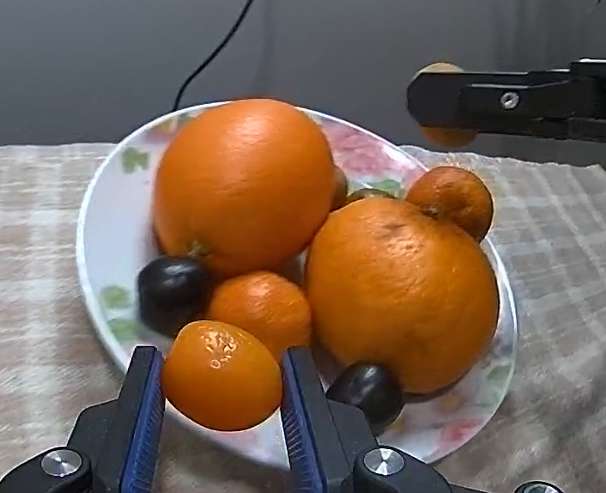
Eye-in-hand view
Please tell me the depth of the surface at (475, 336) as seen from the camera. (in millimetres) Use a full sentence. Seen from the camera, the surface at (475, 336) lies at a depth of 165 millimetres.
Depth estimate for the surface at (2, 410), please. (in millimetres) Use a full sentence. Relative to the camera, the surface at (2, 410) sits at a depth of 148 millimetres.
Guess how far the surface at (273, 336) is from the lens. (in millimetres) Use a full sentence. The depth of the surface at (273, 336) is 161 millimetres.
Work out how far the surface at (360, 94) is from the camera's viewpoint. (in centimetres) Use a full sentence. The surface at (360, 94) appears at a camera distance of 48.1 centimetres.
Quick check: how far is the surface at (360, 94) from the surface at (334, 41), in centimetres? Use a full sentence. The surface at (360, 94) and the surface at (334, 41) are 6.9 centimetres apart.
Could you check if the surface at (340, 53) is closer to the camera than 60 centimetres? Yes
